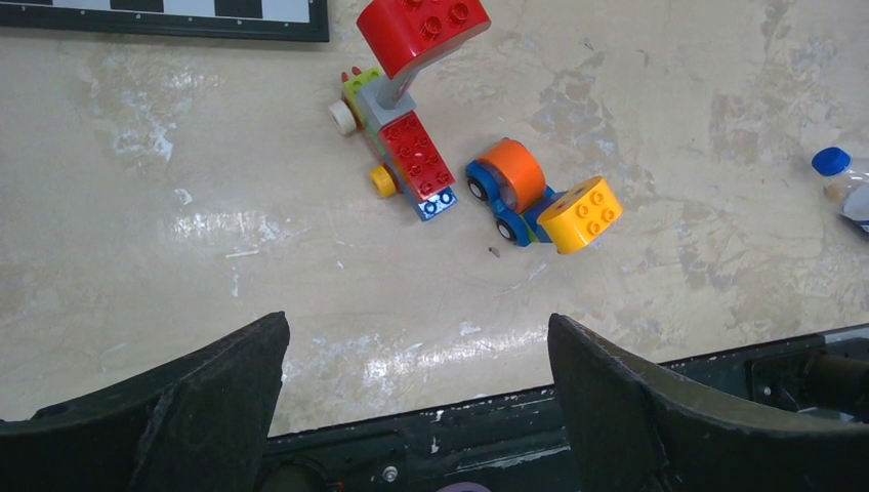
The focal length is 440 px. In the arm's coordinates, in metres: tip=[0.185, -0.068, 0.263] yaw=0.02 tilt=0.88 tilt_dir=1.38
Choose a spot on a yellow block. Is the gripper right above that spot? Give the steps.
Yellow block: at (577, 217)
Spot straight below the gripper: (358, 279)
Error right in the picture: about 0.148 m
Error up in the picture: about 0.051 m
Picture right, in the arm's axes = (cos(yaw), sin(yaw)) = (cos(0.02), sin(0.02)) = (1.000, 0.020)
Picture up, in the arm's axes = (-sin(yaw), cos(yaw)) = (-0.020, 1.000)
Move = error right * picture right + error up * picture up = 0.148 * (1.000, 0.020) + 0.051 * (-0.020, 1.000) = (0.147, 0.054) m
New position = tip + move = (0.185, -0.068) + (0.147, 0.054) = (0.332, -0.014) m
Length of the move = sqrt(0.147^2 + 0.054^2) = 0.157 m
Lined up (within 0.02 m)? 0.157 >= 0.02, so no
